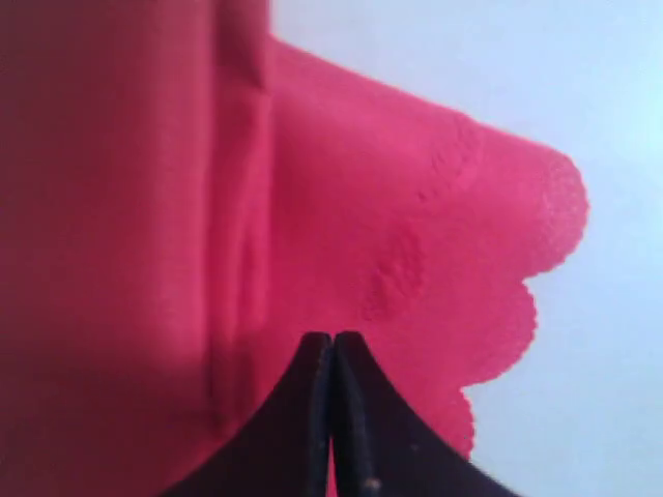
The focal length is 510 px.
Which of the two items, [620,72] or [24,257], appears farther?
[620,72]

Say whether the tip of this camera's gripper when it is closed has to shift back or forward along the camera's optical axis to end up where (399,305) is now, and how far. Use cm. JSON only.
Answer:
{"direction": "forward", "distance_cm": 1.8}

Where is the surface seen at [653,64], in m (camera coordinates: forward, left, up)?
(0.146, -0.092, 0.046)

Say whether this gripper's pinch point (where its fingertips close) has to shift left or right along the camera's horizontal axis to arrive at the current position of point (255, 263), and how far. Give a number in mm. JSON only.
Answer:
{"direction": "left", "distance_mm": 21}

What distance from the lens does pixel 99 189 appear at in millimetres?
119

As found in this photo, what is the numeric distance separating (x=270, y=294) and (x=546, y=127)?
90mm

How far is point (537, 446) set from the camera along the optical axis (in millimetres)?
163

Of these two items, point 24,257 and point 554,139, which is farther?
point 554,139

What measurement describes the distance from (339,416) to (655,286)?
4.65 inches

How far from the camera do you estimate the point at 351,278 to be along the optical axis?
136 millimetres

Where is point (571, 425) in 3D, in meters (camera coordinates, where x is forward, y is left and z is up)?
(0.164, -0.077, -0.062)

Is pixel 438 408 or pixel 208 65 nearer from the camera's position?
pixel 208 65

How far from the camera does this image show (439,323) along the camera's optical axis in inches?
5.61

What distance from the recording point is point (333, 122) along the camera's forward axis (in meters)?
0.128

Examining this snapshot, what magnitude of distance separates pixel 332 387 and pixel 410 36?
0.299ft

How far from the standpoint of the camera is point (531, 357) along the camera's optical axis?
157mm

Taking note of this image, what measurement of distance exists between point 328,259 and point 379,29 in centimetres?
6.1

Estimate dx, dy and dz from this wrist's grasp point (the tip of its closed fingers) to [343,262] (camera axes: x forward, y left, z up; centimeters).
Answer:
(1.5, -0.2, 2.5)

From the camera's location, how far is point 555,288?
0.153m

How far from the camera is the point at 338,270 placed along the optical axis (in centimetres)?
13.5

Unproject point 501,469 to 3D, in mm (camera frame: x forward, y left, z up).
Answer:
(162, -54, -76)

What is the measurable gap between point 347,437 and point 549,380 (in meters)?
0.103

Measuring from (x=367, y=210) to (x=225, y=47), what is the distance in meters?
0.053

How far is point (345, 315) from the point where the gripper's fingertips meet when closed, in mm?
20

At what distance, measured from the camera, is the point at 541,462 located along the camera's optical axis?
164 millimetres
